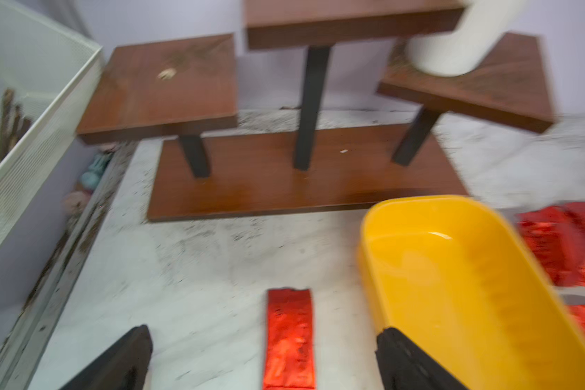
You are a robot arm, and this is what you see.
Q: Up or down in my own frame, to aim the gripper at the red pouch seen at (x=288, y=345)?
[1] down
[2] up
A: [1] down
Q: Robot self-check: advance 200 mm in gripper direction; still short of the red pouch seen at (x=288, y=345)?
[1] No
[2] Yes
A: [1] No
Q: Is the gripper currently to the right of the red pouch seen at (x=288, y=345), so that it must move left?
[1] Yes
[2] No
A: [2] No
